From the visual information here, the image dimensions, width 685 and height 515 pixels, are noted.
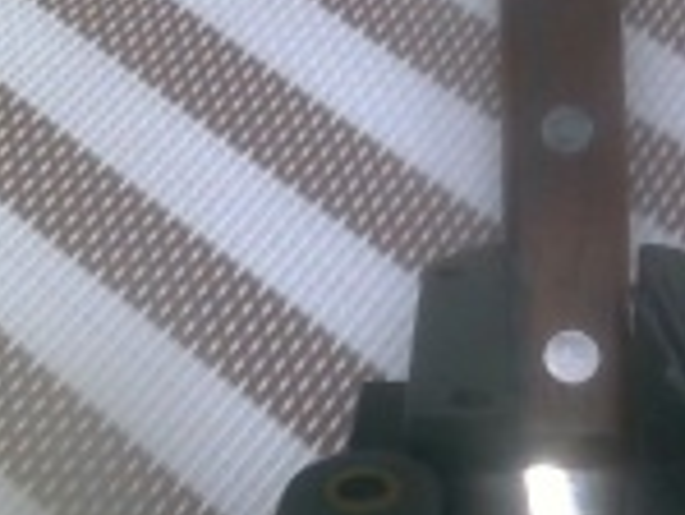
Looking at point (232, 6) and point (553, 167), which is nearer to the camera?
point (553, 167)

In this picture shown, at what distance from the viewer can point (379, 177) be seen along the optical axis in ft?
0.40

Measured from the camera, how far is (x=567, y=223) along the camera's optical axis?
88 millimetres

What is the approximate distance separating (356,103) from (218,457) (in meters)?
0.05

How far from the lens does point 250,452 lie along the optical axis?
11.0cm

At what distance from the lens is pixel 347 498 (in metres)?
0.07

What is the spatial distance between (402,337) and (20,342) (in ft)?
0.14

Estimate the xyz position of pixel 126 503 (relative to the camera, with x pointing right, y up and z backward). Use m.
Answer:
(-0.022, -0.026, -0.110)

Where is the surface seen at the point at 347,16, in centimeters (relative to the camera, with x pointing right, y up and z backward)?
(0.1, 3.1, -13.0)

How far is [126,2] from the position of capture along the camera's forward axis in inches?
5.30

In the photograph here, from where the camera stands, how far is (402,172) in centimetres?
12.0

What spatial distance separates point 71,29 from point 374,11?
39 millimetres

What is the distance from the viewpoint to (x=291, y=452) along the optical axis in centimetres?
10.9

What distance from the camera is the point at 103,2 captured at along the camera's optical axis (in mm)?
135

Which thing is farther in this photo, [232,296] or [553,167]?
[232,296]

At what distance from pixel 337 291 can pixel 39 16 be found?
0.06m

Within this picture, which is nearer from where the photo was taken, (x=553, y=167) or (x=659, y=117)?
(x=553, y=167)

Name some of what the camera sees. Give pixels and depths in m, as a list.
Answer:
- brown riveted wooden handle (558, 62): 0.094 m
- placemat (89, 62): 0.132 m
